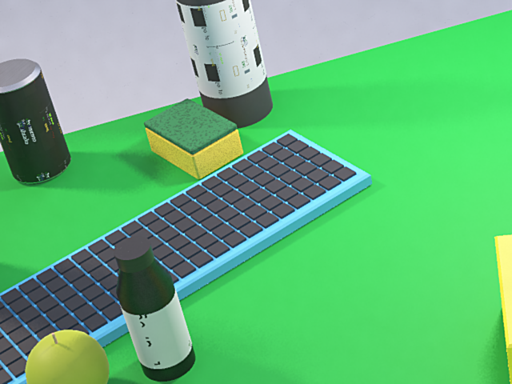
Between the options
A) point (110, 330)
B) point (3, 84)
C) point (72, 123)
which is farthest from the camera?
point (72, 123)

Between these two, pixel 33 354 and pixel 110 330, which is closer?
pixel 33 354

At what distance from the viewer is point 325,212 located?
3.749ft

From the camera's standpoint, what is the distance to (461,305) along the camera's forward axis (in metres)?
1.00

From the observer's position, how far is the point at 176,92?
265.9cm

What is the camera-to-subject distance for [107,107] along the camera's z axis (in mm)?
2664

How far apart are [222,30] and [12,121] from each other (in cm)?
23.6

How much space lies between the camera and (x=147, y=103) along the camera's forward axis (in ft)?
8.67

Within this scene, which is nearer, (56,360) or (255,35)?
(56,360)

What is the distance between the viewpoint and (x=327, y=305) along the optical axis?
3.391 ft

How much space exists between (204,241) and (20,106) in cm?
26.1

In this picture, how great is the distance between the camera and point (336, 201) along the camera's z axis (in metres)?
1.14

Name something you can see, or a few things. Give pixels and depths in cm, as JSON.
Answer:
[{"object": "can", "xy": [30, 124], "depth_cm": 124.2}, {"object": "keyboard", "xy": [181, 242], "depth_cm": 112.1}]

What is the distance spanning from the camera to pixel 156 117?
127.7 cm

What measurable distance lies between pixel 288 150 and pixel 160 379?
31.6 centimetres

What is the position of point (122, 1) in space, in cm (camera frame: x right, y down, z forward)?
(-34.6, -49.5, 310.8)

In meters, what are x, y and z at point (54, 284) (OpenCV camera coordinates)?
(-0.186, 0.085, 1.106)

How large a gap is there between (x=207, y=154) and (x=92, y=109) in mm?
1490
